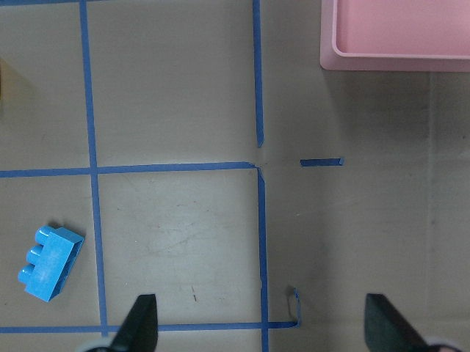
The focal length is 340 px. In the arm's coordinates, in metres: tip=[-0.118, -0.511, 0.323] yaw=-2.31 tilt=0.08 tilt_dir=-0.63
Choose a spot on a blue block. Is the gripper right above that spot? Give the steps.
Blue block: at (51, 258)
Where the gripper would land: (249, 208)
Error right in the image ≈ -0.275 m
Error up in the image ≈ -0.059 m
Image right, in the arm's axes = (cos(yaw), sin(yaw)) = (cos(-2.31), sin(-2.31)) = (-0.674, -0.739)
Image up, in the arm's axes = (-sin(yaw), cos(yaw)) = (0.739, -0.674)
Move = error right * image right + error up * image up = -0.275 * (-0.674, -0.739) + (-0.059) * (0.739, -0.674) = (0.142, 0.243) m
New position = tip + move = (-0.118, -0.511) + (0.142, 0.243) = (0.024, -0.268) m
Distance to move = sqrt(0.142^2 + 0.243^2) = 0.281 m
Lined up (within 0.02 m)? 0.281 >= 0.02, so no
